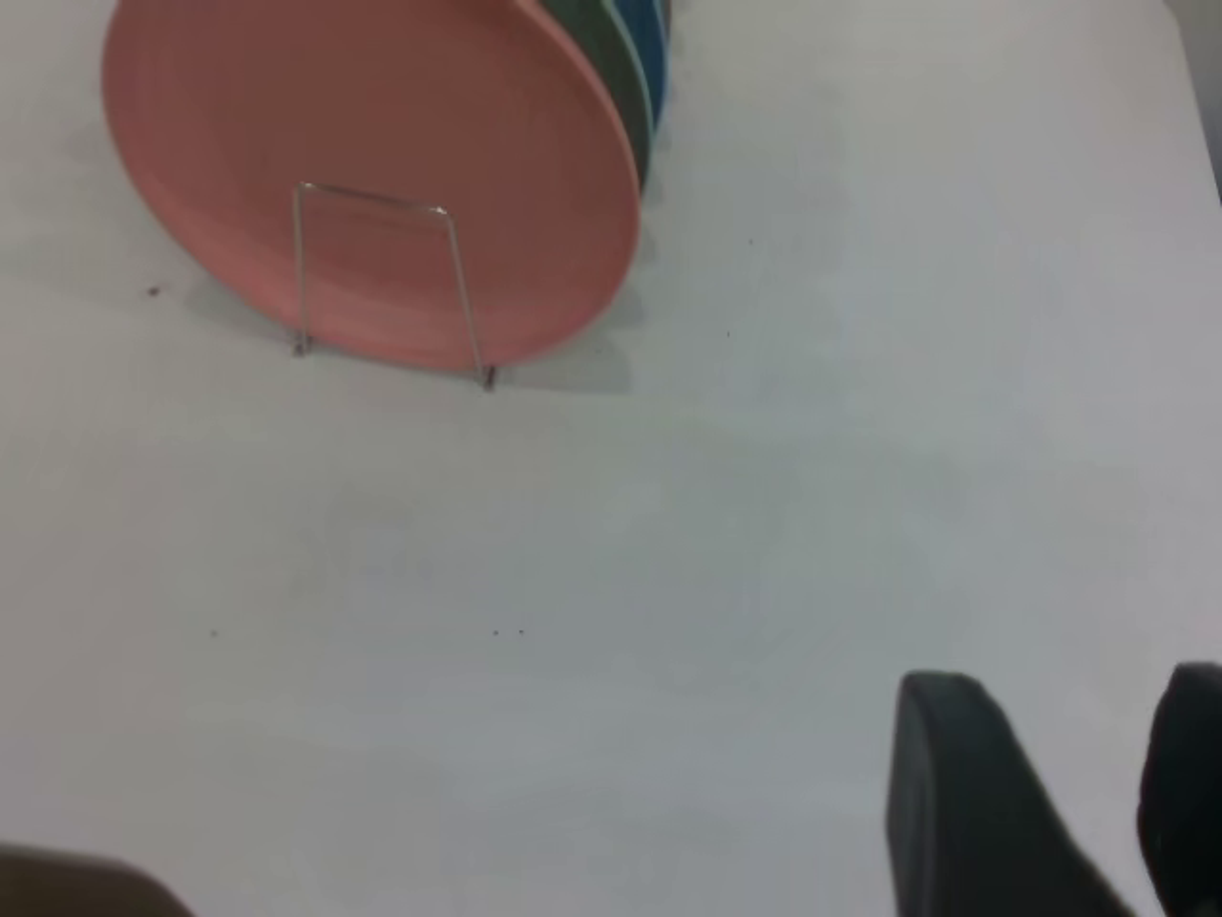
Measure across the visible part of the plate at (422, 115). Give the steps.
Physical size ≈ 19.9 cm
Edge pixels: (140, 193), (640, 193)
Apparent size = 640 − 140 = 500 px
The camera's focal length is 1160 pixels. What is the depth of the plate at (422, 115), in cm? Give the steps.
Depth = focal length × physical size / apparent size = 1160 × 19.9 / 500 = 46.2 cm
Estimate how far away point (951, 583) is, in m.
0.476
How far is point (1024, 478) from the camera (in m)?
0.505
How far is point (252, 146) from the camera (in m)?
0.449
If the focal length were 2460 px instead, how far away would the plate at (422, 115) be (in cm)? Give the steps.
Depth = focal length × physical size / apparent size = 2460 × 19.9 / 500 = 97.9 cm
